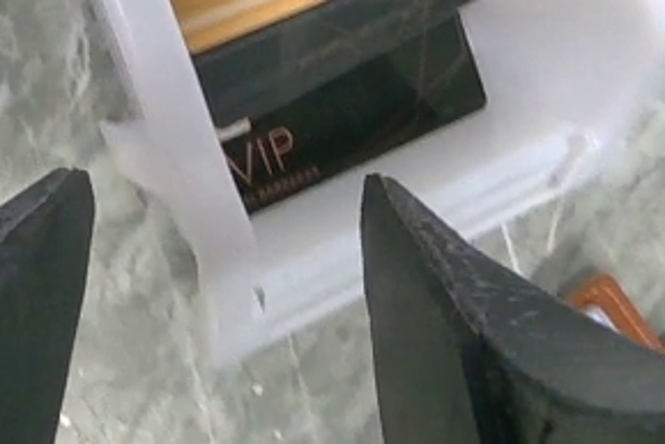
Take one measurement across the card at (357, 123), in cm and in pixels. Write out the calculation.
Physical size ≈ 2.4 cm
Opposite edges: (336, 81), (374, 157)
Size in the image = √((374 − 336)² + (157 − 81)²) = 85 px
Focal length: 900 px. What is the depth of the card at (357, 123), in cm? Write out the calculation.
Distance from the camera = focal length × physical size ÷ size in the image = 900 × 2.4 ÷ 85 = 25.4 cm
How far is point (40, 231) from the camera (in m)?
0.112
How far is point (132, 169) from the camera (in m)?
0.234
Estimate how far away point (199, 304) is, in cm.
24.6
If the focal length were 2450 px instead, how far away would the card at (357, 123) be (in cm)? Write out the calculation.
Distance from the camera = focal length × physical size ÷ size in the image = 2450 × 2.4 ÷ 85 = 69.2 cm
